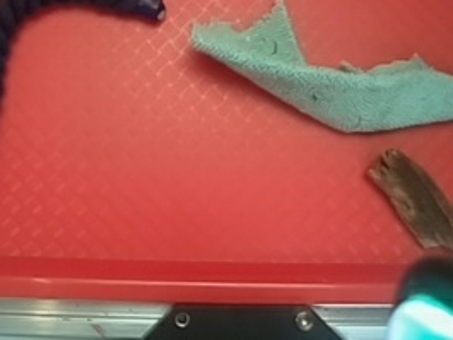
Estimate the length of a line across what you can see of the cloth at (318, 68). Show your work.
True span ~ 13.4 cm
Edges: (209, 22), (445, 122)
Span in pixels = sqrt((445 - 209)**2 + (122 - 22)**2) = 256 px
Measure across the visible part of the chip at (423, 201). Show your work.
True span ~ 2.6 cm
Edges: (400, 219), (440, 189)
Span in pixels = sqrt((440 - 400)**2 + (219 - 189)**2) = 50 px
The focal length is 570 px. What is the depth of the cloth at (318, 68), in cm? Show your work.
Depth = focal length * true span / span in pixels = 570 * 13.4 / 256 = 29.8 cm
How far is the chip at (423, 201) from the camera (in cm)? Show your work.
Depth = focal length * true span / span in pixels = 570 * 2.6 / 50 = 29.6 cm
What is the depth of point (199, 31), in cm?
29.3
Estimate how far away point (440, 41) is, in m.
0.301
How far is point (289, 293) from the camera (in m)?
0.277
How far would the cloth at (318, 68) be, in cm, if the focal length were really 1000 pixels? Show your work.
Depth = focal length * true span / span in pixels = 1000 * 13.4 / 256 = 52.3 cm
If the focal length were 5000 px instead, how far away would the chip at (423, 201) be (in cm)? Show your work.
Depth = focal length * true span / span in pixels = 5000 * 2.6 / 50 = 260.0 cm
